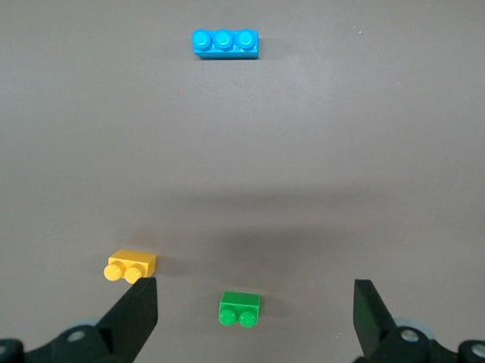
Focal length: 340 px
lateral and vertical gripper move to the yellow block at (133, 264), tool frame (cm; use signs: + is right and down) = [-21.8, 13.2]
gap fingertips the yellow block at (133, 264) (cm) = 42.9
